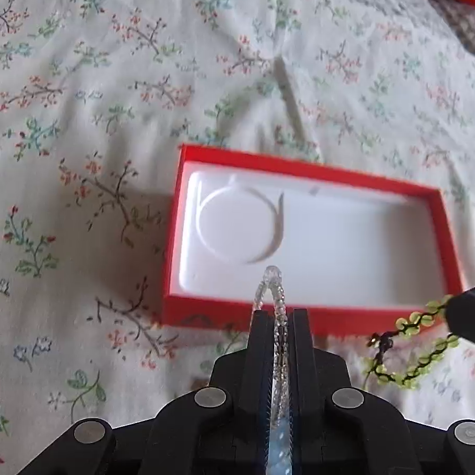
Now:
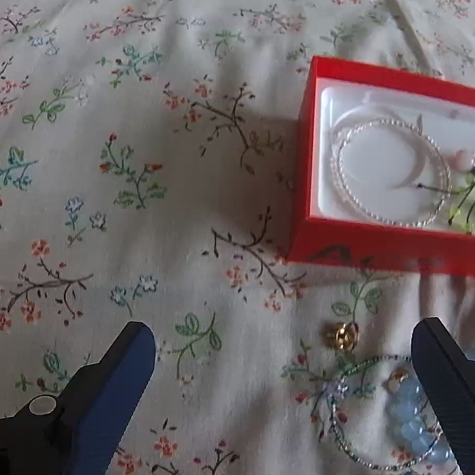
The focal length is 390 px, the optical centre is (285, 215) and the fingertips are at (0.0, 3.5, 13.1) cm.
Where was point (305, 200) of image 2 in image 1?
[167, 279]
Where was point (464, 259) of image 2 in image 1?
[324, 321]
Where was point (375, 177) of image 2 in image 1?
[235, 252]
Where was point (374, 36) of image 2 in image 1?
[255, 109]
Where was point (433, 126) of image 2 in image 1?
[294, 202]
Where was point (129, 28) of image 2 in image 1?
[34, 100]
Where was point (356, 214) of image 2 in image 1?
[215, 288]
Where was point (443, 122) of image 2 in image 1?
[305, 197]
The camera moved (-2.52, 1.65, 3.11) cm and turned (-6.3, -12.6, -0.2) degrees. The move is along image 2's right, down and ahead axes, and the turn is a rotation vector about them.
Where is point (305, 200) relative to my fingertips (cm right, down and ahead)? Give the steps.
In image 1: (167, 279)
Lens distortion: too large to triangulate
Depth by eye ≈ 15.9 cm
Right of the camera = (x − centre x) × depth ÷ focal length = (305 − 285) × 15.9 ÷ 390 = 0.8 cm
Down from the camera = (y − centre y) × depth ÷ focal length = (200 − 215) × 15.9 ÷ 390 = -0.6 cm
Offset = (right, down, depth) − fingertips = (0.8, -0.6, 15.9) − (0.0, 3.5, 13.1) = (0.8, -4.1, 2.8) cm
Between the fingers? no
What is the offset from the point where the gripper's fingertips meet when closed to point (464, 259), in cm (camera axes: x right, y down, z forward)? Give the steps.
In image 1: (324, 321)
Lens distortion: too large to triangulate
Depth by eye ≈ 18.1 cm
Right of the camera ≈ 9.0 cm
Down from the camera ≈ 2.2 cm
Offset = (right, down, depth) − fingertips = (9.0, 2.2, 18.1) − (0.0, 3.5, 13.1) = (9.0, -1.3, 5.0) cm
Between the fingers? no
